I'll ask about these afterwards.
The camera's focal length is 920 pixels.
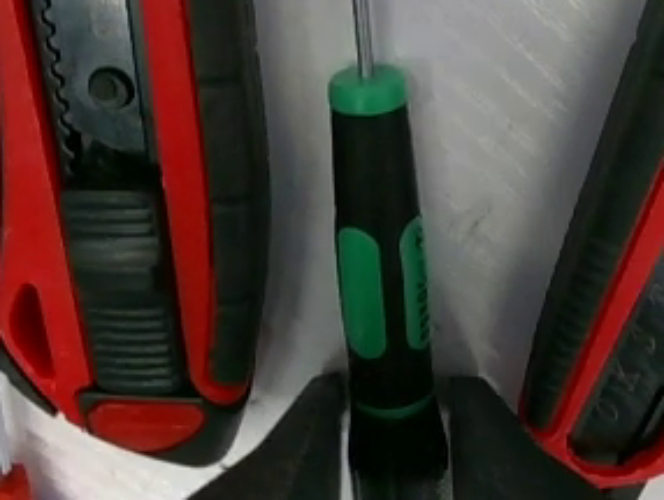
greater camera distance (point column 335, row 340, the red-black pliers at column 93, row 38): Point column 335, row 340.
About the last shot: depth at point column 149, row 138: 113 mm.
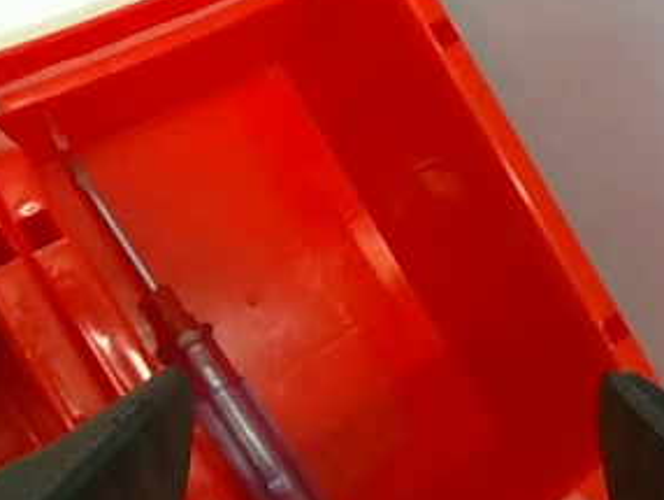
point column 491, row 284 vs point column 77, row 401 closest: Point column 77, row 401.
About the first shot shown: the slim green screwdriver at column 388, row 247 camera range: 122 mm.
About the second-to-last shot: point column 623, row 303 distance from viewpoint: 116 mm.
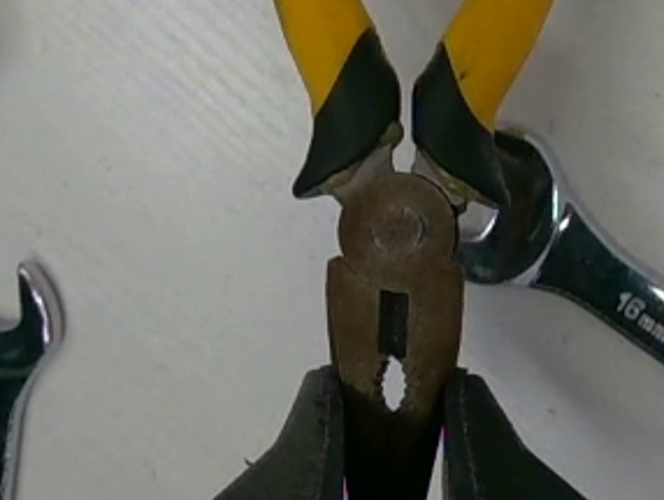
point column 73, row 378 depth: 227 mm.
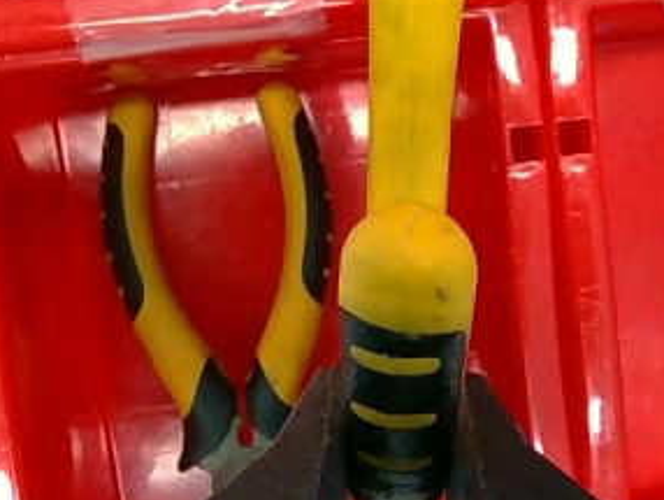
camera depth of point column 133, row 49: 170 mm.
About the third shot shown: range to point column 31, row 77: 213 mm.
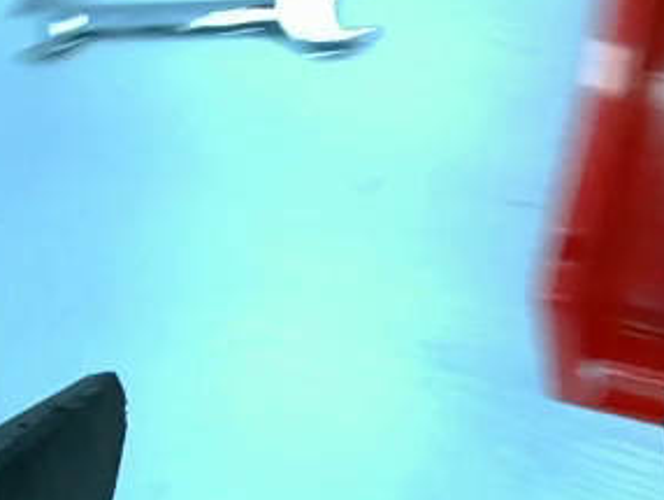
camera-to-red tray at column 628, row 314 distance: 311 mm.
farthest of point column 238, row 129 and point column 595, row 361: Point column 238, row 129.
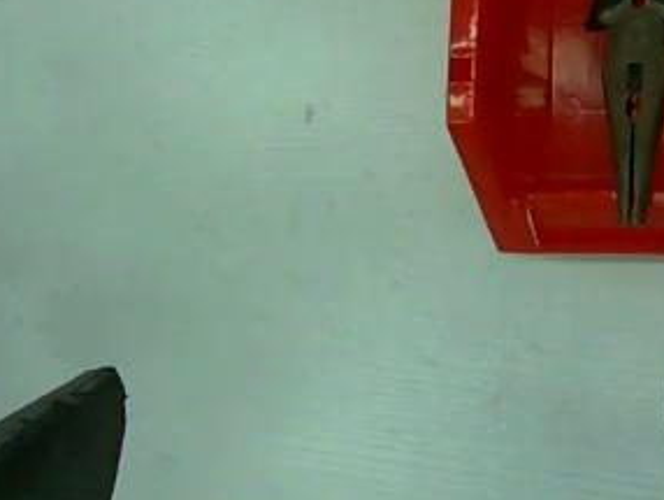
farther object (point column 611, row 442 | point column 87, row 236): Point column 87, row 236.
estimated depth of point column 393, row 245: 357 mm.
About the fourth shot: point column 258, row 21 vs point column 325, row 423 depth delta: 49 mm.
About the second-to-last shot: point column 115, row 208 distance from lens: 421 mm.
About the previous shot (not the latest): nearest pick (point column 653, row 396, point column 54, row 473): Point column 54, row 473.
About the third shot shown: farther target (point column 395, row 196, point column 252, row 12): Point column 252, row 12.
